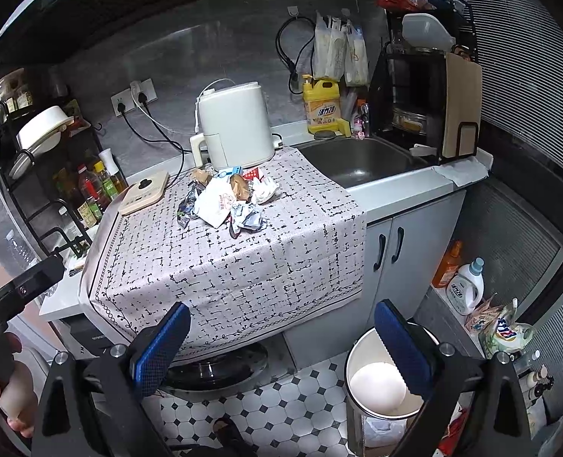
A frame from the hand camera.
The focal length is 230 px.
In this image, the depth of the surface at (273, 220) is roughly 48cm.
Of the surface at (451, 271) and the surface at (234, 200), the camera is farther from the surface at (451, 271).
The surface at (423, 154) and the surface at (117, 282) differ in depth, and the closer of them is the surface at (117, 282).
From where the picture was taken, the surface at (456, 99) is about 41cm away.
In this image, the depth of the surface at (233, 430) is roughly 76cm.
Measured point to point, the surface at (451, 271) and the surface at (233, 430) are 119cm apart.
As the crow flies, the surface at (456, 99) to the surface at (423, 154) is 20cm.
